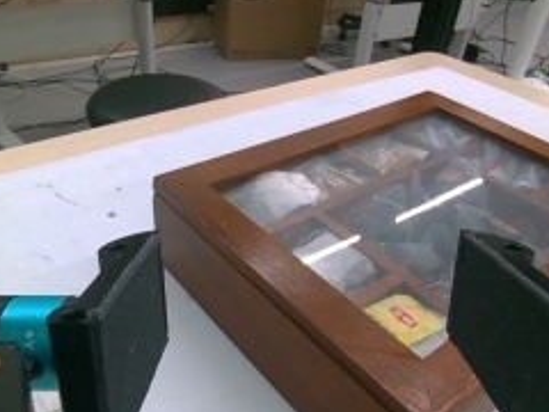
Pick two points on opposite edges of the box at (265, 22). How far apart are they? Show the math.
Real size ≈ 57.0 cm
Edges: (213, 22), (321, 22)
Apparent size = 321 - 213 = 108 px
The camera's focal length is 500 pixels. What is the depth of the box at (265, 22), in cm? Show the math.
Depth = focal length * real size / apparent size = 500 * 57.0 / 108 = 263.9 cm
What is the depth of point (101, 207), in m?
0.36
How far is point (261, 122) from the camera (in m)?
0.49
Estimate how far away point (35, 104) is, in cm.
199.7
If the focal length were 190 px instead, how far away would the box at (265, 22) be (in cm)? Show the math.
Depth = focal length * real size / apparent size = 190 * 57.0 / 108 = 100.3 cm
